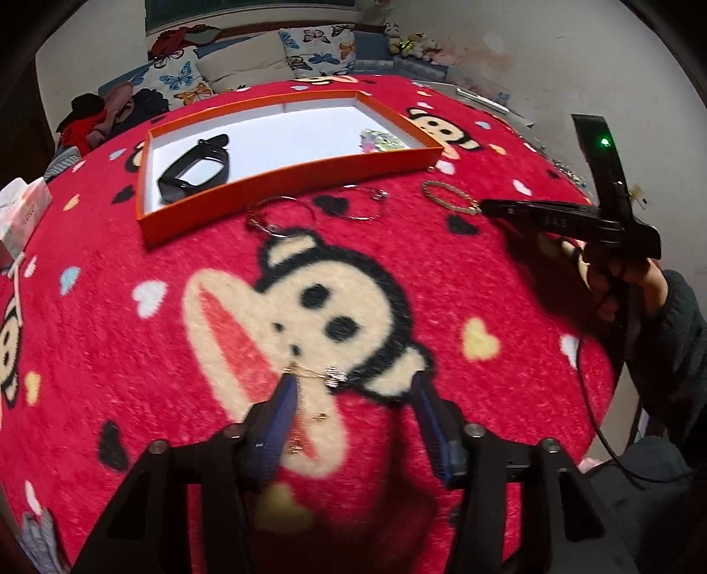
how far point x=313, y=215 from point x=449, y=510
(in cm) A rough figure will do.
22
Okay, point x=449, y=510 versus point x=497, y=183: which one's closer to the camera?
point x=449, y=510
am i right that point x=241, y=500 is further from camera than point x=492, y=345
No.
